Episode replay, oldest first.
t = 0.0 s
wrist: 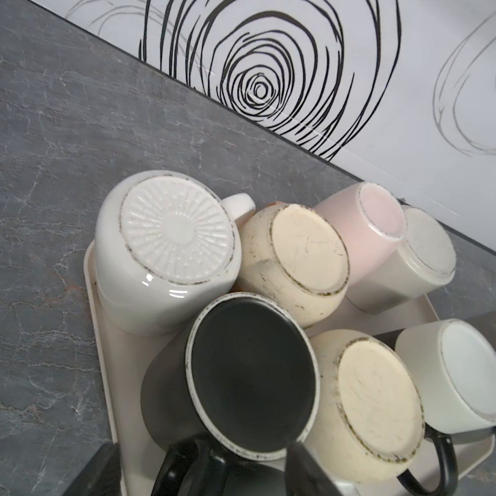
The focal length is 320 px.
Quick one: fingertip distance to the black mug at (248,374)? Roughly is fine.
My estimate: 7 centimetres.

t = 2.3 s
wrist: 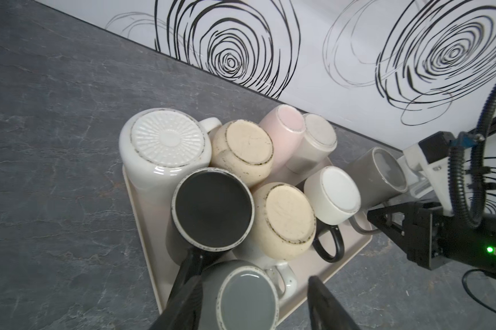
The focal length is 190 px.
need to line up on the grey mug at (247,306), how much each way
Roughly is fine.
Translate 0 centimetres left and 6 centimetres down.

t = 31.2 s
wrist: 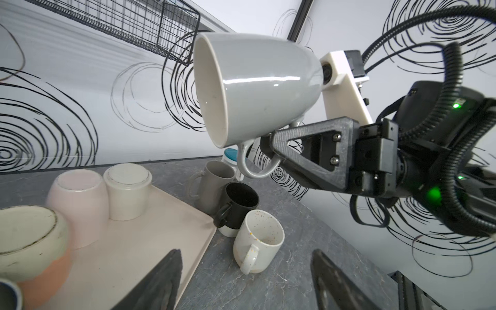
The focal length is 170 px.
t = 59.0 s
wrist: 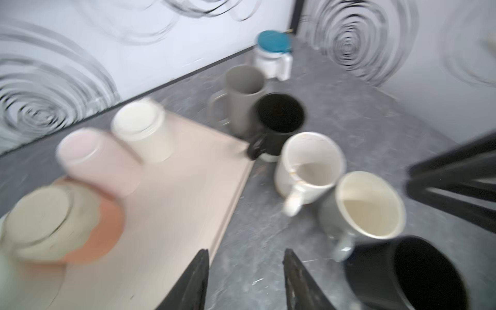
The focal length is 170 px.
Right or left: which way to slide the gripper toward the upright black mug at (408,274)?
For the upright black mug at (408,274), it's right.

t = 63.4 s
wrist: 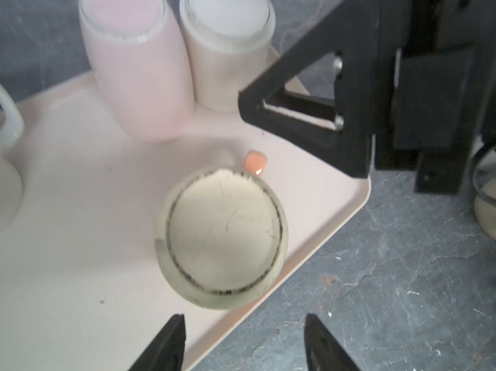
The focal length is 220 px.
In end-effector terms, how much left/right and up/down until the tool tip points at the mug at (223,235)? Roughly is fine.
Slide 1 centimetre left and 1 centimetre up.

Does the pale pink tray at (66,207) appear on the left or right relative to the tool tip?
I'd say left.

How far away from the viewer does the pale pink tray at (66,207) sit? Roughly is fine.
Looks like 20 centimetres.

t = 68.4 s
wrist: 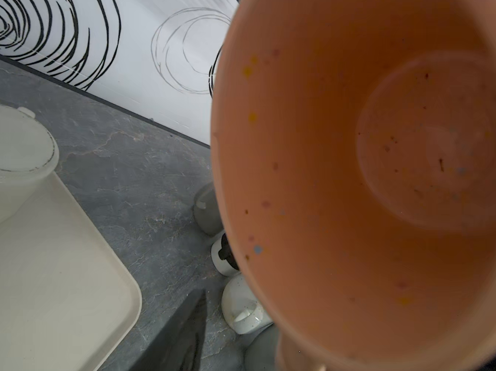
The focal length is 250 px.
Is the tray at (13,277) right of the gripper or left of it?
The answer is left.

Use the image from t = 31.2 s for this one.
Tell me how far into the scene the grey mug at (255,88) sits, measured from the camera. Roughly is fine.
Its depth is about 12 centimetres.

